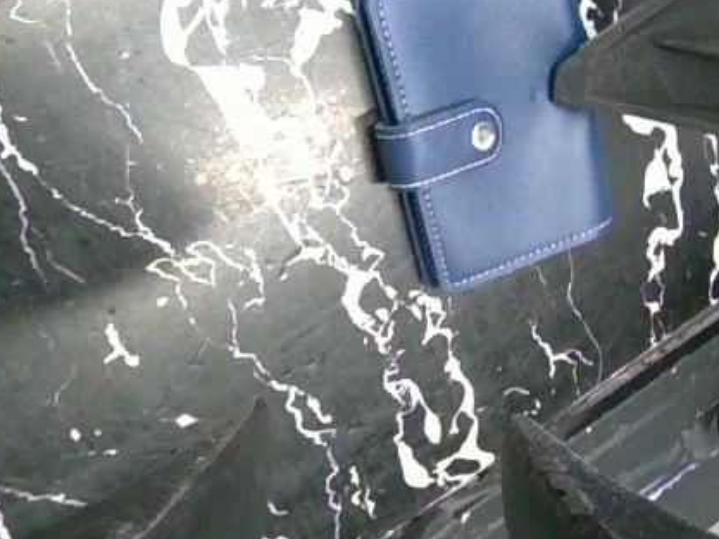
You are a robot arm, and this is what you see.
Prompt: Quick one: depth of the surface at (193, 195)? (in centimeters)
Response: 23.1 centimeters.

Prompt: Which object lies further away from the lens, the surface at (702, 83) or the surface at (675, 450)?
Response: The surface at (675, 450).

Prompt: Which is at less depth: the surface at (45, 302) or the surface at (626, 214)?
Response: The surface at (45, 302).

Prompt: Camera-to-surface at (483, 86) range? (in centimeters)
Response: 25.0 centimeters.

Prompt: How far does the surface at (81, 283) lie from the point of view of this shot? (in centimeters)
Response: 22.4 centimeters.

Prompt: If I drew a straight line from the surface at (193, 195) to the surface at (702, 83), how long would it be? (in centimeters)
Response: 16.3 centimeters.

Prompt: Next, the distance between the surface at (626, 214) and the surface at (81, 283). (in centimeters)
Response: 21.3 centimeters.

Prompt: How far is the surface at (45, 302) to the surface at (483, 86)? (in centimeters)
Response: 15.3 centimeters.

